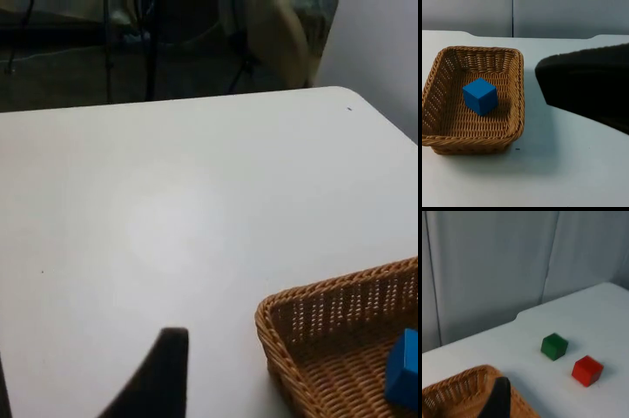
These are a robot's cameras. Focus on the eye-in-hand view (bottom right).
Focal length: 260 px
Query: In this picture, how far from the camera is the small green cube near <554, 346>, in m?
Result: 0.715 meters
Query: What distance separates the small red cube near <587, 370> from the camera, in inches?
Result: 25.4 inches
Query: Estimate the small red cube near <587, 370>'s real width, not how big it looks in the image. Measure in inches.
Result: 2.7 inches
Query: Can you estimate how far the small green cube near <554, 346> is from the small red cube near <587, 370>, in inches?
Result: 4.2 inches
